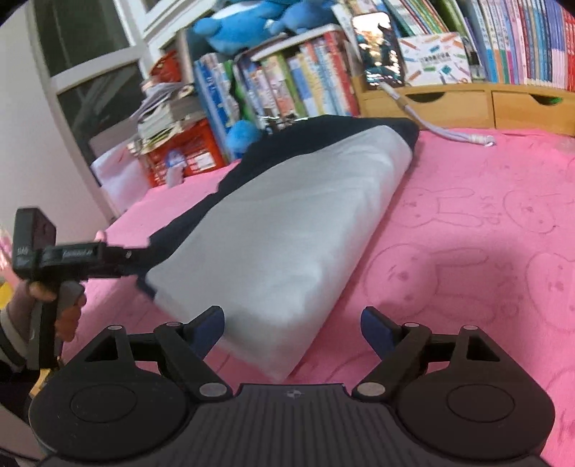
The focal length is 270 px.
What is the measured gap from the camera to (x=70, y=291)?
0.657 feet

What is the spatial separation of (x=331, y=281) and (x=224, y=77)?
1.833 feet

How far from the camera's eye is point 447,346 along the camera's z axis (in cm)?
8.1

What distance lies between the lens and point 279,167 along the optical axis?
29.2 centimetres

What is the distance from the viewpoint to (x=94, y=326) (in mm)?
280

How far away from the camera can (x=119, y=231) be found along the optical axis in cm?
58.3

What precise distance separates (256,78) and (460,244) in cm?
53.0

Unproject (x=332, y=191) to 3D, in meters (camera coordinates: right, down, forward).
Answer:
(0.032, -0.047, 0.220)

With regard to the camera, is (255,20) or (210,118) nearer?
(255,20)

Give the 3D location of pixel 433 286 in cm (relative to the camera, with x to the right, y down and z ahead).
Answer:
(10.3, 2.8, 17.8)

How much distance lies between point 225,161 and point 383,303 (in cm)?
57.4

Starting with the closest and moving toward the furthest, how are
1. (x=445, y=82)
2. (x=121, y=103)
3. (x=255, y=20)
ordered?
(x=445, y=82), (x=255, y=20), (x=121, y=103)

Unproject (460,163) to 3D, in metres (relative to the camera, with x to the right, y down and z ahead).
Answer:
(0.222, -0.113, 0.295)

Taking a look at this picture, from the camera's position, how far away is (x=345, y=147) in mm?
273

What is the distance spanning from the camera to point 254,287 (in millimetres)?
161

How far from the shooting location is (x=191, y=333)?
9.8 centimetres

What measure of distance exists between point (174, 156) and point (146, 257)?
55.1 cm

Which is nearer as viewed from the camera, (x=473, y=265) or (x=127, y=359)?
(x=127, y=359)

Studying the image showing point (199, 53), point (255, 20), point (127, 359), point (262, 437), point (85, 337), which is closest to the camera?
point (262, 437)

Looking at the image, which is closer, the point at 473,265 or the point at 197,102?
the point at 473,265

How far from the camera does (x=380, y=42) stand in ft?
1.219

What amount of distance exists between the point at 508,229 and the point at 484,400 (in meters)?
0.214

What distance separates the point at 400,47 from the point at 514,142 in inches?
9.67
